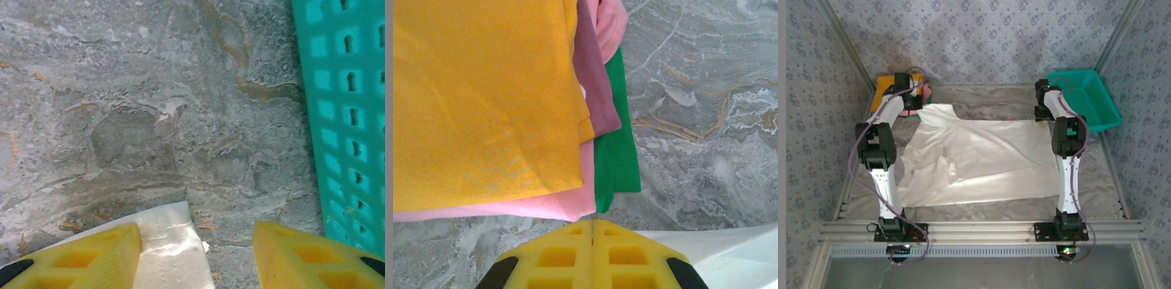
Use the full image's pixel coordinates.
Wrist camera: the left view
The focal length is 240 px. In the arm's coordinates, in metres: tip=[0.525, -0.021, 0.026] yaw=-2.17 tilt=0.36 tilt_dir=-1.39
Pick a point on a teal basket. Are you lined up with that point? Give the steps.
Teal basket: at (349, 120)
Going straight down, the gripper lands at: (192, 226)
Gap right in the image ≈ 0.043 m
Gap up in the image ≈ 0.045 m
Image right, in the arm's axes = (cos(yaw), sin(yaw)) = (cos(-2.17), sin(-2.17)) = (-0.564, -0.826)
Image up, in the arm's axes = (-sin(yaw), cos(yaw)) = (0.826, -0.564)
Move = gap right * image right + gap up * image up = 0.043 * (-0.564, -0.826) + 0.045 * (0.826, -0.564) = (0.013, -0.061) m
New position = tip + move = (0.525, -0.021) + (0.013, -0.061) = (0.538, -0.082) m
Length of the move = sqrt(0.013^2 + (-0.061)^2) = 0.062 m
Lined up (within 0.02 m)? 0.062 >= 0.02, so no
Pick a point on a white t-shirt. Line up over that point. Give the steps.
White t-shirt: at (169, 241)
Going straight down, the gripper lands at: (192, 226)
Gap right in the image ≈ -0.010 m
Gap up in the image ≈ -0.005 m
Image right, in the arm's axes = (cos(yaw), sin(yaw)) = (cos(-2.17), sin(-2.17)) = (-0.564, -0.826)
Image up, in the arm's axes = (-sin(yaw), cos(yaw)) = (0.826, -0.564)
Move = gap right * image right + gap up * image up = -0.010 * (-0.564, -0.826) + (-0.005) * (0.826, -0.564) = (0.002, 0.011) m
New position = tip + move = (0.525, -0.021) + (0.002, 0.011) = (0.527, -0.010) m
Length of the move = sqrt(0.002^2 + 0.011^2) = 0.011 m
Lined up already (within 0.02 m)? 0.011 < 0.02, so yes
